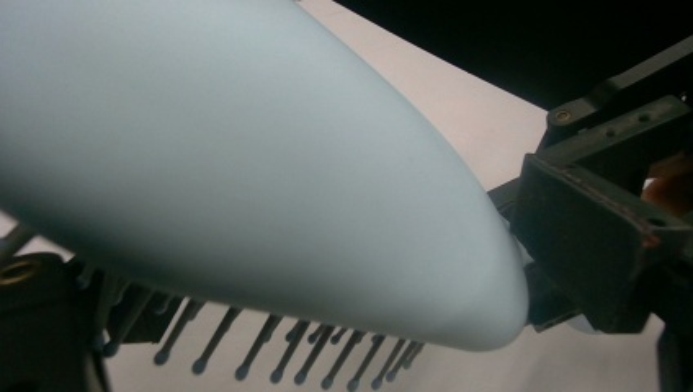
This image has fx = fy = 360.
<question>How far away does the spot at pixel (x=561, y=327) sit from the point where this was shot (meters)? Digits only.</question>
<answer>0.211</answer>
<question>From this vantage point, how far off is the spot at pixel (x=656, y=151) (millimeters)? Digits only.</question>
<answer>112</answer>
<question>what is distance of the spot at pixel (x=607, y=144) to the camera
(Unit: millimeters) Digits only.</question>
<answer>109</answer>
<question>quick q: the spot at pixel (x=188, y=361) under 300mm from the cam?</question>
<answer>yep</answer>
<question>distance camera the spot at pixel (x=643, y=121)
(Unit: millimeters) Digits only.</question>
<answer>110</answer>
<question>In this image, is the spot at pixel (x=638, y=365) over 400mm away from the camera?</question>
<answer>nope</answer>
